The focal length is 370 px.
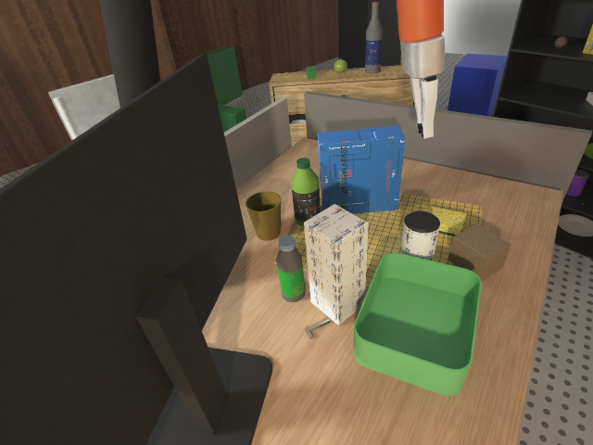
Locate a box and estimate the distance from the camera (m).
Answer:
[479,251], 0.718 m

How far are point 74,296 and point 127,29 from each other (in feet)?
1.166

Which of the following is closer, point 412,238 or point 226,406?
point 226,406

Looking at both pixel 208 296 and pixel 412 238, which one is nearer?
pixel 208 296

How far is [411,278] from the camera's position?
74.7 cm

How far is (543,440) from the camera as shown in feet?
3.939

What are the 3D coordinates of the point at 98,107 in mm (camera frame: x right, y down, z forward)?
(-1010, -589, 1913)

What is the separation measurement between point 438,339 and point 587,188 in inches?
68.50

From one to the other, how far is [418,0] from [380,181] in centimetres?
41.6

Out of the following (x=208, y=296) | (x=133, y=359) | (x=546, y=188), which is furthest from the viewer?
(x=546, y=188)

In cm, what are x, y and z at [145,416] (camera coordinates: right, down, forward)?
(-16.9, 21.7, 41.8)

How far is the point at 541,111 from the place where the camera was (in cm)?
193.0

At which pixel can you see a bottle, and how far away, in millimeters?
(290, 270), 686 millimeters

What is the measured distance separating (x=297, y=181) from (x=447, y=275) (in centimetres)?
37.3

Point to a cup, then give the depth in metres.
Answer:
(265, 219), 0.844 metres

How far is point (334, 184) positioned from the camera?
0.892 metres

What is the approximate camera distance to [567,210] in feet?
6.755

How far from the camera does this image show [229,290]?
781 mm

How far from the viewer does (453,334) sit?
0.652 metres

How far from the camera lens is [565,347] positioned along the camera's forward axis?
144.5 cm
